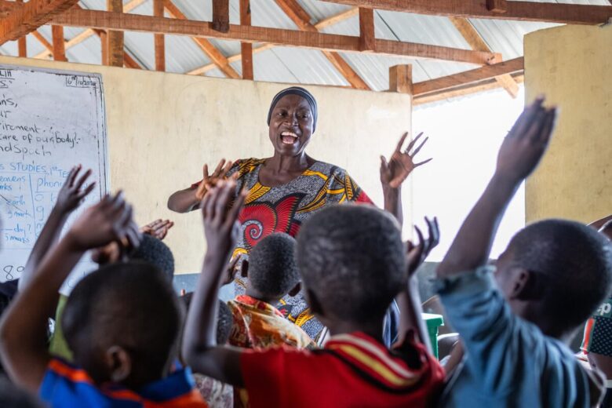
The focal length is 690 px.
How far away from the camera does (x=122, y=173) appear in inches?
189

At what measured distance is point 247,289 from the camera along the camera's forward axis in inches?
78.8

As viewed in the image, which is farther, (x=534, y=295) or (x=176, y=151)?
(x=176, y=151)

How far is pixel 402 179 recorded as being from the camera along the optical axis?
2.11 metres

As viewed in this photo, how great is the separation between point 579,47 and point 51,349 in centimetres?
405

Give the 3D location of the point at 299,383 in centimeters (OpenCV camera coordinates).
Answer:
(-1, 30, 117)

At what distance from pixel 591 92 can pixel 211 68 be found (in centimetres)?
695

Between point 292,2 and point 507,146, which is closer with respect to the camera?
point 507,146

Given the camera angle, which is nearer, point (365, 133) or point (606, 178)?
point (606, 178)

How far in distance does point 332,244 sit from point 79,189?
598 mm

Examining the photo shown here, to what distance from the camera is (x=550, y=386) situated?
1.24 meters

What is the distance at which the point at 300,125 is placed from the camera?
2.87 m

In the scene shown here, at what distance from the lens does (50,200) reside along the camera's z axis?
388 centimetres

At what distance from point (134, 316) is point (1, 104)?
302 cm

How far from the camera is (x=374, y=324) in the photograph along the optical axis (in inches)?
49.2

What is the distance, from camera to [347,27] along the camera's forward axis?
820 cm

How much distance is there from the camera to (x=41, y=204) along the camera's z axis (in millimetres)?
3840

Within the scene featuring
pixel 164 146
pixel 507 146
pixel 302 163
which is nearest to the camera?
pixel 507 146

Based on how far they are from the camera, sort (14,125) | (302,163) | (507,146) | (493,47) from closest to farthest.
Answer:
1. (507,146)
2. (302,163)
3. (14,125)
4. (493,47)

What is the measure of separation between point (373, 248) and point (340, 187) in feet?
4.98

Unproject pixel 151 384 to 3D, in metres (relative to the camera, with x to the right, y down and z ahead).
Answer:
(-0.26, 0.30, 1.14)

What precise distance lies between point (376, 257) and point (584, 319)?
489mm

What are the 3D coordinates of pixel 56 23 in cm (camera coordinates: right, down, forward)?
(-171, -124, 476)
